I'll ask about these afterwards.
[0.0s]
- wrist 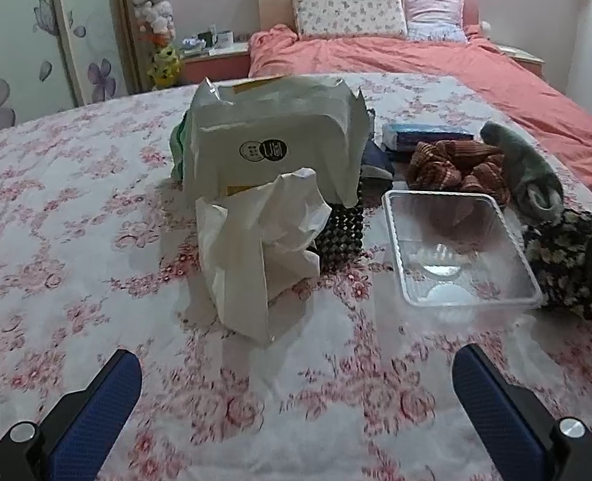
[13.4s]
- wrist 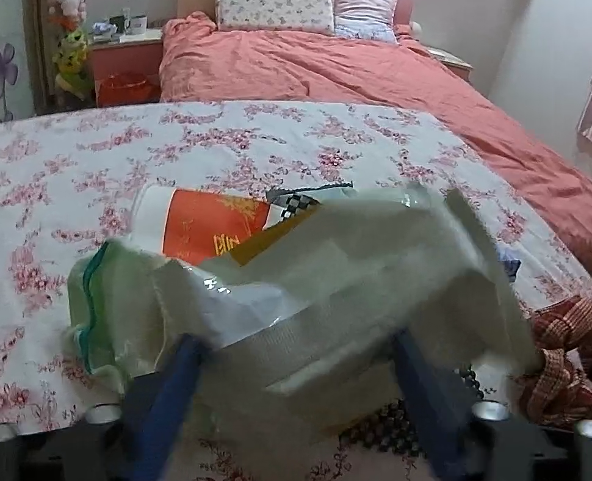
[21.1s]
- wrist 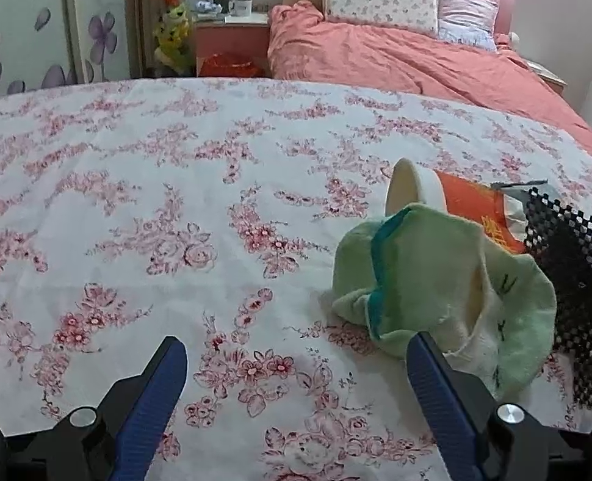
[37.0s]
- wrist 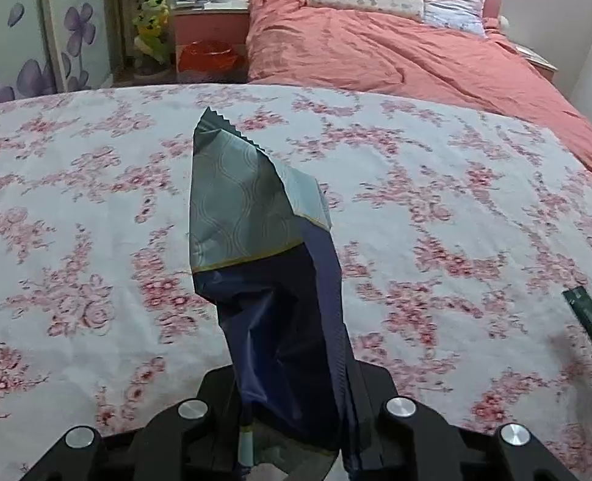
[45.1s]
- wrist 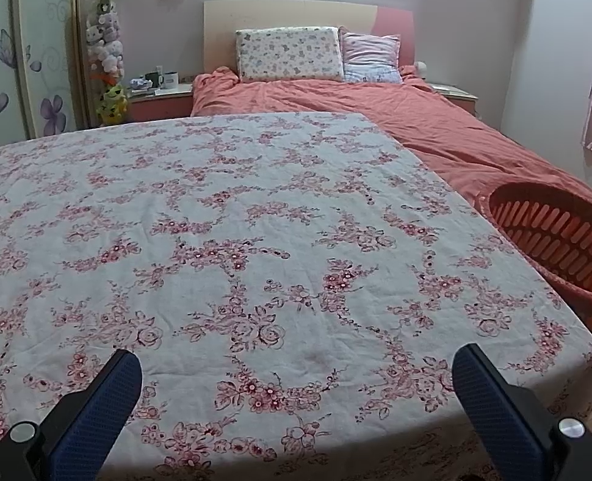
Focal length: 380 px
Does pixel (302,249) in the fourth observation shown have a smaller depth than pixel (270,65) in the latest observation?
Yes

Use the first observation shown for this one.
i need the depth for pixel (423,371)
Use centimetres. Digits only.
16.3

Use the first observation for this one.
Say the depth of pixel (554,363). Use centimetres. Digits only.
15.6

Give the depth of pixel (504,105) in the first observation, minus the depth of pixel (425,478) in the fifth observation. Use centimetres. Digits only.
97.3

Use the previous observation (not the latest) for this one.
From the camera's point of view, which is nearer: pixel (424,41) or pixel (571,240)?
pixel (571,240)

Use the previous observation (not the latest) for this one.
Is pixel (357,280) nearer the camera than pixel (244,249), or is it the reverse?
pixel (244,249)

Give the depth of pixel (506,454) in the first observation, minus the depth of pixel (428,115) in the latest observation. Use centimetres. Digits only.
-166.4

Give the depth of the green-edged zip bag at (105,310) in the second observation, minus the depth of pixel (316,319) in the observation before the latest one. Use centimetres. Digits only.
6.6

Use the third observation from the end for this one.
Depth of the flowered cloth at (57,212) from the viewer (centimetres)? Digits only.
20.3

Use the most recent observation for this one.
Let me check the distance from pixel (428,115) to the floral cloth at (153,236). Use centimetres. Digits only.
174.3

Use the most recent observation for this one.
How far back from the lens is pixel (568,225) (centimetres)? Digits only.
47.4

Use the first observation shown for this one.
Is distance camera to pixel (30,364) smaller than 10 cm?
No

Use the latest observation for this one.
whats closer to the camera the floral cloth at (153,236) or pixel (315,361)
pixel (315,361)

